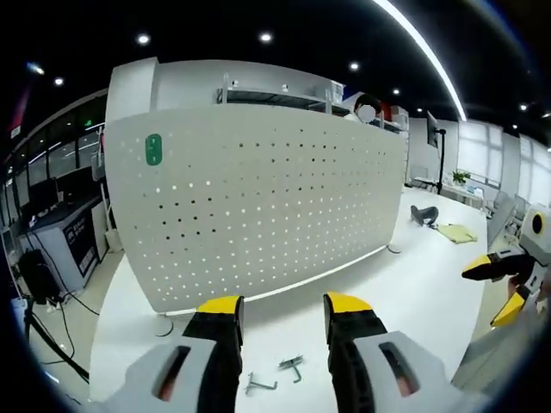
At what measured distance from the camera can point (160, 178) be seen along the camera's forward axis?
0.701 feet

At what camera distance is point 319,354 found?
22.5cm

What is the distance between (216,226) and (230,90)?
207.9cm

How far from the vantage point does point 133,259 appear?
222 millimetres

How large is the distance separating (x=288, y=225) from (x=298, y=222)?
20 millimetres

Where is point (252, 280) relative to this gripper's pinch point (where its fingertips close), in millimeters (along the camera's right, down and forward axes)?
(-52, 86, 214)

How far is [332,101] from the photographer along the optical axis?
2382mm

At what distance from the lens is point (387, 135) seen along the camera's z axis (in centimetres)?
38.5

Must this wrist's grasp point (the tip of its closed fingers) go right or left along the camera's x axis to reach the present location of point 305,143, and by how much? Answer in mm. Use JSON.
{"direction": "right", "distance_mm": 45}

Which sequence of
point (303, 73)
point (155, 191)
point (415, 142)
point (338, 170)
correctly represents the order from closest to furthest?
point (155, 191) → point (338, 170) → point (303, 73) → point (415, 142)

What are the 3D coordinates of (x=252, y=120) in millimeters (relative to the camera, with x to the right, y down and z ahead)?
(-41, -136, 245)

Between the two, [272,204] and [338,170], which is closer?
[272,204]

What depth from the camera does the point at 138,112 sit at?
1.494 metres

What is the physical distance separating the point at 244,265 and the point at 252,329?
12.4 cm

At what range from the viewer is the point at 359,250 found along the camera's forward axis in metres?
0.468

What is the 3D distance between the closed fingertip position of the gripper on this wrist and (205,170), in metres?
0.190

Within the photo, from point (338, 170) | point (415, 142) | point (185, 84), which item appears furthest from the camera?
point (415, 142)

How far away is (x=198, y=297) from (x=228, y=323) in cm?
28.8

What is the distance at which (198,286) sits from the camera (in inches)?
11.46

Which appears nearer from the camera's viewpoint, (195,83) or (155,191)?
(155,191)

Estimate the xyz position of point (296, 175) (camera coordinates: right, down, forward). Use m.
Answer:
(0.028, -0.060, 0.308)

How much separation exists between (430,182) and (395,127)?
2.786 metres

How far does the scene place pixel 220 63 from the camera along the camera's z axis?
197.4 cm

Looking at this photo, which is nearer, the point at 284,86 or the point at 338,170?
the point at 338,170

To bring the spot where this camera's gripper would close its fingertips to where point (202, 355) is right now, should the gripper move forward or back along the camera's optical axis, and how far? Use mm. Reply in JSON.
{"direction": "back", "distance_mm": 80}

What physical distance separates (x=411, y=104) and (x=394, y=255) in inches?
213.68

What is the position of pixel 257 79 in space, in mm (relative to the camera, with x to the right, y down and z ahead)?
(-354, -2083, 2319)
